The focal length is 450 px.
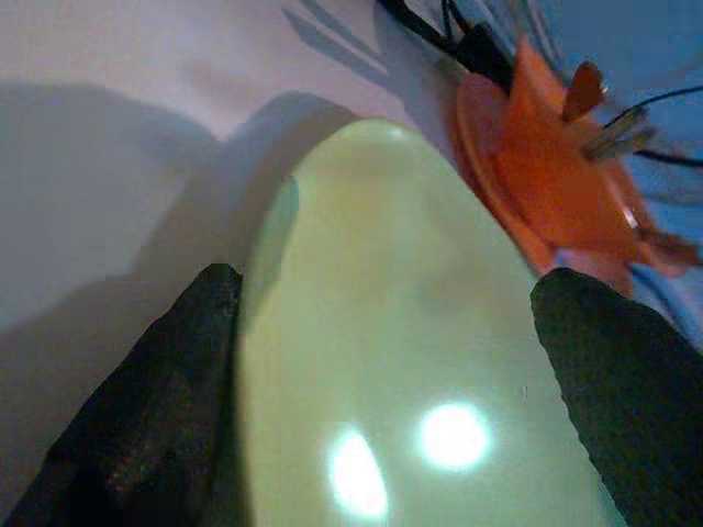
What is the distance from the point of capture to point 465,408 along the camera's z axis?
0.505 feet

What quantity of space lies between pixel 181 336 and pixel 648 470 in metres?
0.073

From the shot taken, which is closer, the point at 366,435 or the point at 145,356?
the point at 145,356

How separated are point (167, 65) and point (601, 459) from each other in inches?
5.77

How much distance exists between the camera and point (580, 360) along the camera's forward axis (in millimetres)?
83

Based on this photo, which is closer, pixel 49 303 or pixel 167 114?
pixel 49 303

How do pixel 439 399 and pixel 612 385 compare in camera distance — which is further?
pixel 439 399

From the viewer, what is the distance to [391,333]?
14.1 cm

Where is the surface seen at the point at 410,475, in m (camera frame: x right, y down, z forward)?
(0.015, 0.058, 0.123)

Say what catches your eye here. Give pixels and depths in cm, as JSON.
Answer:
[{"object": "plate", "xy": [408, 361], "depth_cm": 14.2}]

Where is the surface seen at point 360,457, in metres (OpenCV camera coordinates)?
(0.002, 0.048, 0.112)

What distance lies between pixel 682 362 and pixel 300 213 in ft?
0.304

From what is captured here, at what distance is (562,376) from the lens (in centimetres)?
9.0

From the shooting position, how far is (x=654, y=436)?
6.4cm

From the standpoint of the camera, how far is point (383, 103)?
22.7cm

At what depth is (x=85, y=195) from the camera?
98 millimetres

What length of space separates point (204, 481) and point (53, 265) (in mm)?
53

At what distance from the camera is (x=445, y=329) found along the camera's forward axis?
0.535 ft
